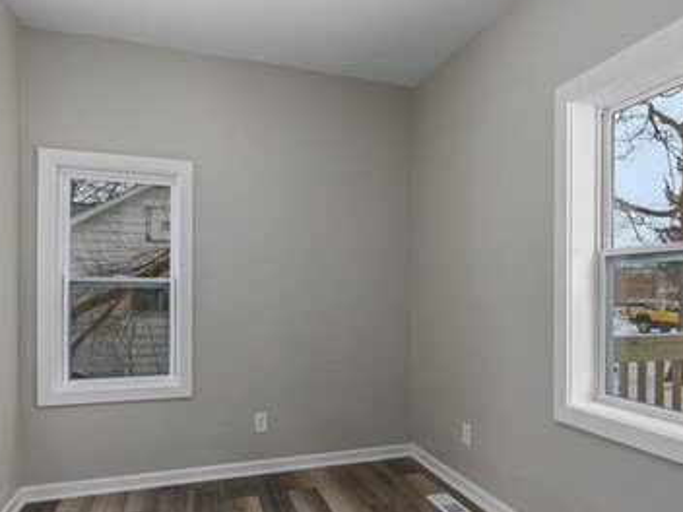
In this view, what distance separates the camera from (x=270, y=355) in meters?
3.56

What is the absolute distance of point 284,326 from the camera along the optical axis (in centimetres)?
360

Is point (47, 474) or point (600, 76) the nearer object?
point (600, 76)

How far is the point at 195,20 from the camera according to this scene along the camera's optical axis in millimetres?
3148

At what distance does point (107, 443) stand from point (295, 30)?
271 centimetres

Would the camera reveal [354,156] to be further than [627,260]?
Yes

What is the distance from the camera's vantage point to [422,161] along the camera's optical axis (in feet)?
12.4

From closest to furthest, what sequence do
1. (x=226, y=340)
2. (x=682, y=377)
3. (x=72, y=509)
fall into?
1. (x=682, y=377)
2. (x=72, y=509)
3. (x=226, y=340)

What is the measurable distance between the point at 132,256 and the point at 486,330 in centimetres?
223

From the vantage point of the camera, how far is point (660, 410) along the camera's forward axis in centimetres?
196

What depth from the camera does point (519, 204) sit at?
2665 mm

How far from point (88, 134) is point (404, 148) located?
6.84 ft

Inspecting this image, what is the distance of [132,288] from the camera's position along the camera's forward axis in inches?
135

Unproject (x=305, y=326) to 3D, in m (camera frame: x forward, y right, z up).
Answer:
(3.64, -0.24, -0.50)

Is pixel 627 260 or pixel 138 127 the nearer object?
pixel 627 260

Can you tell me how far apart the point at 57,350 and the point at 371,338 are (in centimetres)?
198

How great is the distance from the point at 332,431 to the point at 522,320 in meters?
1.69

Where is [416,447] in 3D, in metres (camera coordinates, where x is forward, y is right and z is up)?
(3.71, 0.55, -1.39)

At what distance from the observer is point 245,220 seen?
3.56 metres

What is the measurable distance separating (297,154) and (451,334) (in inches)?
63.2

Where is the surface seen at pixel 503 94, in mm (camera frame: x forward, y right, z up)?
(2847, 878, 860)

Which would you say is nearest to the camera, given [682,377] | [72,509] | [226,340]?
[682,377]

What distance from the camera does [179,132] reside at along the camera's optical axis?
3460 mm
